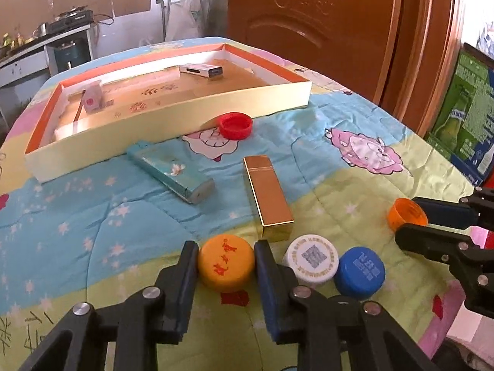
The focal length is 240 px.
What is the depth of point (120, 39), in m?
1.561
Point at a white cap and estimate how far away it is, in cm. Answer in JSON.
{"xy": [311, 259], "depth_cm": 11.1}
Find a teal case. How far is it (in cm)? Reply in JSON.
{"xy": [170, 173], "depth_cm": 16.0}
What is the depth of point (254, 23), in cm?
80.9
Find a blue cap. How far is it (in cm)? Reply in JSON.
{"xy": [359, 272], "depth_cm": 10.3}
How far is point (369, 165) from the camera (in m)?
0.183
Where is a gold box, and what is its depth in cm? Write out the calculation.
Location: (267, 195)
Opposite edges: (254, 200), (284, 193)
Apparent span = √((284 - 254)² + (200 - 193)²) = 31 px
True span ≈ 1.9 cm
Distance from the camera = focal length · true span / apparent span = 240 · 1.9 / 31 = 14.7 cm
